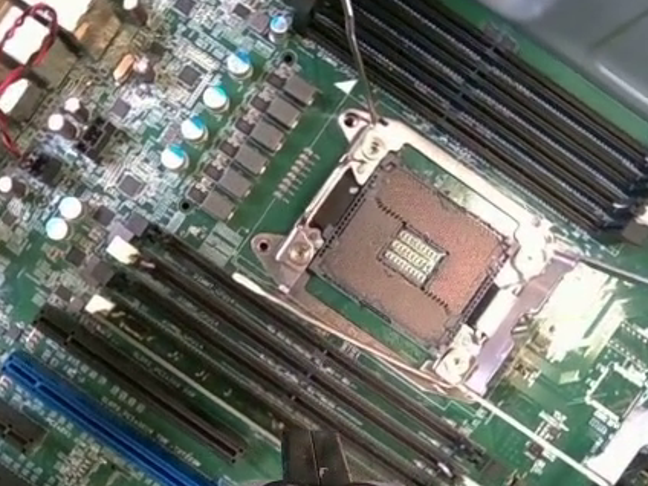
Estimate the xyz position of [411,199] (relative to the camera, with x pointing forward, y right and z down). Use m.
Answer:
(0.227, 0.032, -0.016)

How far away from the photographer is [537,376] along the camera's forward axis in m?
0.23

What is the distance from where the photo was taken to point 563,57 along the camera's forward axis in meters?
0.23

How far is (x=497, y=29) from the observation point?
0.23m

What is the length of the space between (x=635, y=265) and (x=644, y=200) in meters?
0.03

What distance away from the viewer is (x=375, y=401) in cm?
22.3

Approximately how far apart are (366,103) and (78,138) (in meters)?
0.11

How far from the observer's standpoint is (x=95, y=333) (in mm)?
216

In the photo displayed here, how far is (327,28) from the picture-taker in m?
0.23

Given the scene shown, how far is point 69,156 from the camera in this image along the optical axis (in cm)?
21.9

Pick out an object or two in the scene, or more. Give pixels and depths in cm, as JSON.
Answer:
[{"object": "motherboard", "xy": [158, 104], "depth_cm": 22.3}]

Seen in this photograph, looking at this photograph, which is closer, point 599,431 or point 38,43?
point 38,43

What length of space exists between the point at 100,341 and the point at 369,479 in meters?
0.11

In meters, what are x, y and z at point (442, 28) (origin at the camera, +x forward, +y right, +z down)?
(0.230, 0.043, -0.078)

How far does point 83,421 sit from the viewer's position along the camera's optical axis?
0.20m

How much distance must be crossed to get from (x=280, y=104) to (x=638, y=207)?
130mm

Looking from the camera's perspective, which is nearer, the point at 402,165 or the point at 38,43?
the point at 38,43
